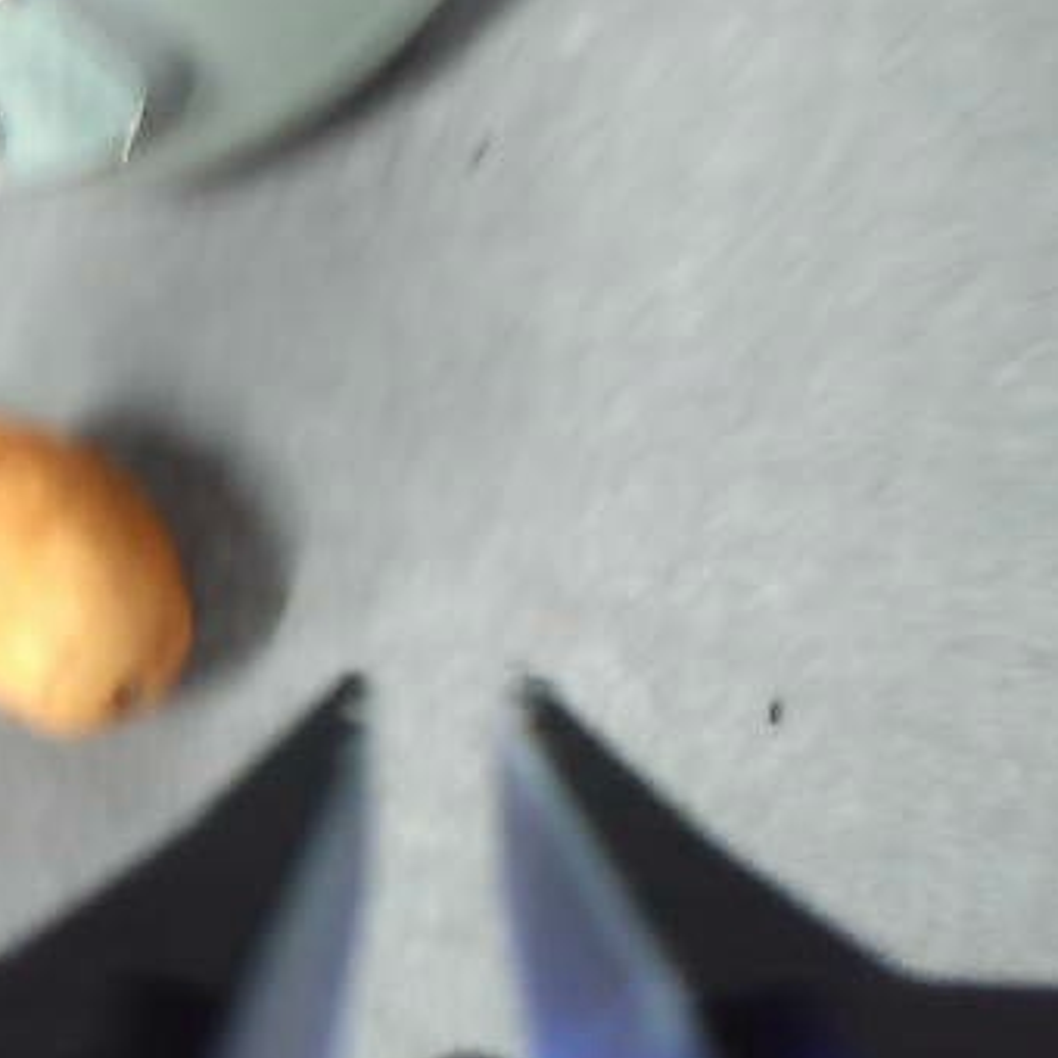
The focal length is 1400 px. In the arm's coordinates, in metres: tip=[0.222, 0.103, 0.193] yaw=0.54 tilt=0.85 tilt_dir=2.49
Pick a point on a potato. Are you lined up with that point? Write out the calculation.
Potato: at (45, 589)
Going straight down, the gripper lands at: (782, 880)
Gap right in the picture ≈ -0.157 m
Gap up in the picture ≈ 0.064 m
Picture right, in the arm's axes = (cos(yaw), sin(yaw)) = (cos(0.54), sin(0.54)) = (0.858, 0.514)
Picture up, in the arm's axes = (-sin(yaw), cos(yaw)) = (-0.514, 0.858)
Move = gap right × picture right + gap up × picture up = -0.157 × (0.858, 0.514) + 0.064 × (-0.514, 0.858) = (-0.168, -0.026) m
Target = tip + move = (0.222, 0.103) + (-0.168, -0.026) = (0.054, 0.077) m
Distance to move = √((-0.168)² + (-0.026)²) = 0.170 m
Lined up (within 0.02 m)? 0.170 ≥ 0.02, so no
